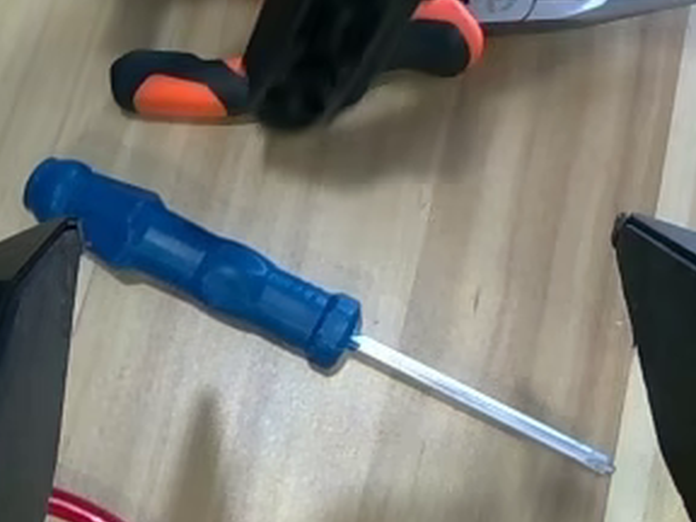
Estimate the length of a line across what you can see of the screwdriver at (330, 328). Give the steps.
Real span ≈ 16.2 cm
Endpoints: (29, 178), (613, 470)
Span in pixels = √((613 − 29)² + (470 − 178)²) = 653 px
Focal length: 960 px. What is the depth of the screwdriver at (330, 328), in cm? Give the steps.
Depth = focal length × real span / span in pixels = 960 × 16.2 / 653 = 23.8 cm
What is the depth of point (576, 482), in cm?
23.1
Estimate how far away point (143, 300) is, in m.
0.25
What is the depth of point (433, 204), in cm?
25.4
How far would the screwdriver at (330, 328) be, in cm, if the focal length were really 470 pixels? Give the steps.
Depth = focal length × real span / span in pixels = 470 × 16.2 / 653 = 11.7 cm
